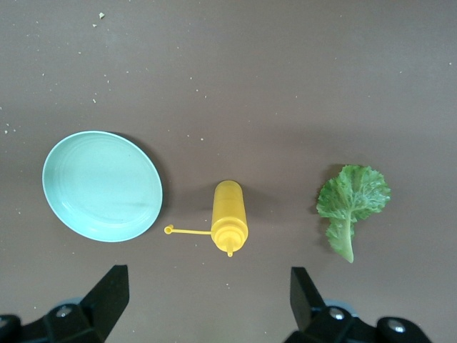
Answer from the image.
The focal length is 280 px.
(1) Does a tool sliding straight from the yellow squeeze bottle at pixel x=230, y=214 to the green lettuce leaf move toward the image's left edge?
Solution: No.
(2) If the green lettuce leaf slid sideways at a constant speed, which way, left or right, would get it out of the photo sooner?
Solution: Right.
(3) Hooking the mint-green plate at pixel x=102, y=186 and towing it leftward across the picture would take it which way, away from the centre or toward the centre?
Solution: Away from the centre.
